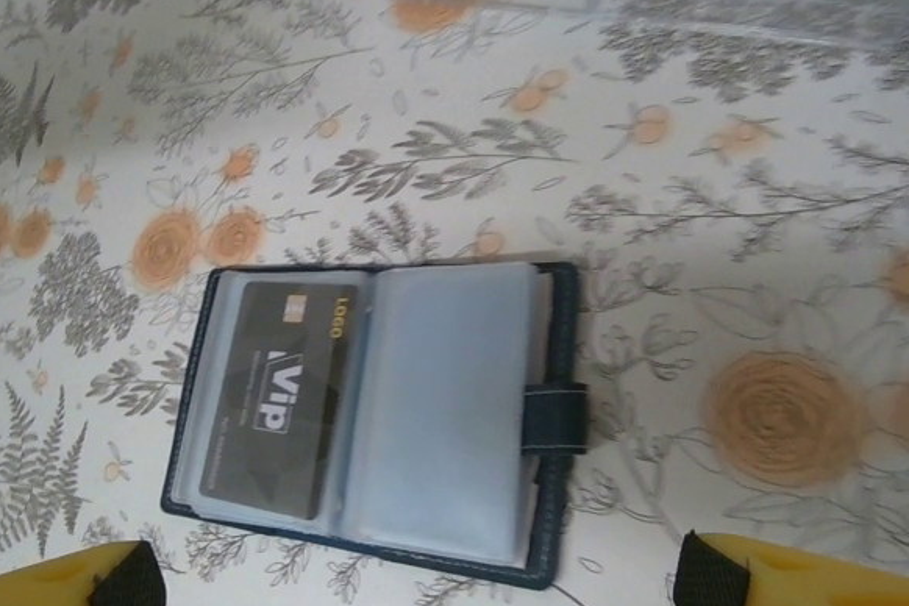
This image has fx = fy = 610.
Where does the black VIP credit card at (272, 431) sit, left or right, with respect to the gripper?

left

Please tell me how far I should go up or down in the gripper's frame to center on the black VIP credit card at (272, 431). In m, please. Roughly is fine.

0.06 metres down

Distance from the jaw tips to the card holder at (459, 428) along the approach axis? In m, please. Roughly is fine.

approximately 0.09 metres

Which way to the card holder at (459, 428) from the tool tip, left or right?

right

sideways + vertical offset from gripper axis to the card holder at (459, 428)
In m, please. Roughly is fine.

0.01 metres right, then 0.04 metres down

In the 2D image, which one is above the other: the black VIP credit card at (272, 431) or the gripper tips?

the black VIP credit card at (272, 431)

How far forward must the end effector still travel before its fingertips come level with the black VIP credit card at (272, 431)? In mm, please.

approximately 119 millimetres

